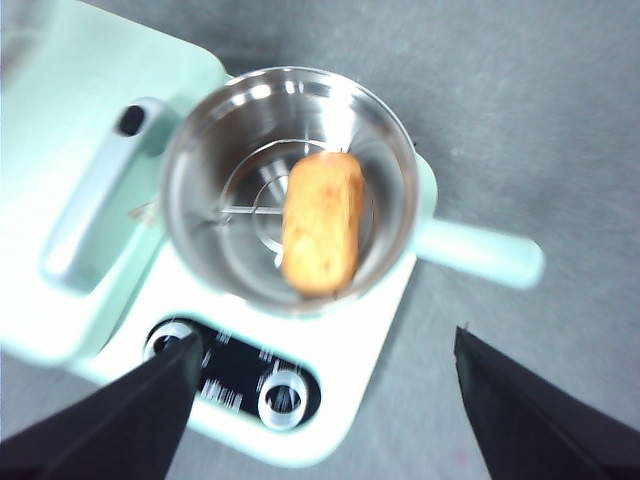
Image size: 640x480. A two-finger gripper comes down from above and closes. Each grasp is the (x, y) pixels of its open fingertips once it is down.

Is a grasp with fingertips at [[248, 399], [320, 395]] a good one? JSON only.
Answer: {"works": true}

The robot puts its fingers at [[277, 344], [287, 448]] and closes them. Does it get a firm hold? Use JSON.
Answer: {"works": false, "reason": "slips"}

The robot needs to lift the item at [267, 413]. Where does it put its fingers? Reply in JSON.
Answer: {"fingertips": [[242, 389], [323, 401]]}

